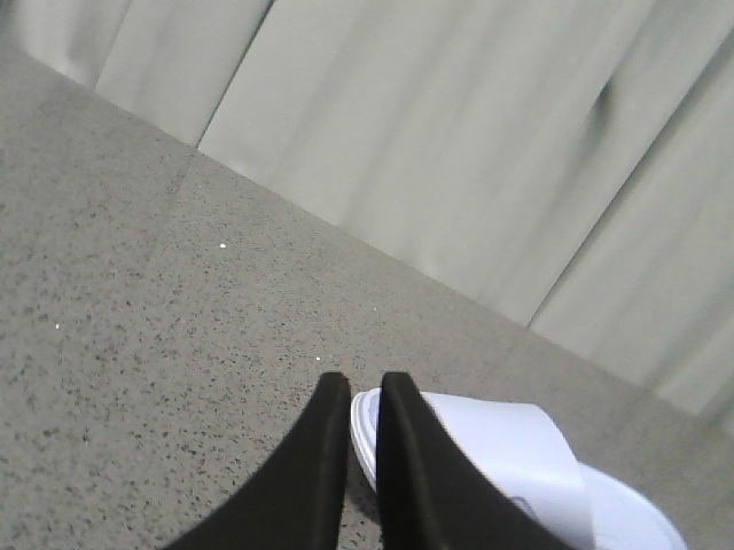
**Question:** Depth reading at the point at (207, 329)?
a. 57 centimeters b. 92 centimeters c. 35 centimeters d. 149 centimeters
**Answer:** c.

**Question:** Depth ordering question: the point at (470, 72) in front of the point at (40, 528) relative to the camera?
a. No b. Yes
**Answer:** a.

**Question:** Judging from the image, how far is the point at (250, 103) from the point at (40, 528)?
a. 48 centimeters b. 93 centimeters c. 181 centimeters d. 24 centimeters
**Answer:** a.

**Question:** What's the depth of the point at (250, 103) in this frame?
a. 120 centimeters b. 60 centimeters
**Answer:** b.

**Question:** How much farther into the scene does the point at (374, 38) lie than the point at (150, 361)?
a. 28 centimeters b. 19 centimeters
**Answer:** a.

**Question:** Please tell me the depth of the point at (313, 18) as seen from the camera.
a. 116 centimeters b. 237 centimeters c. 57 centimeters
**Answer:** c.

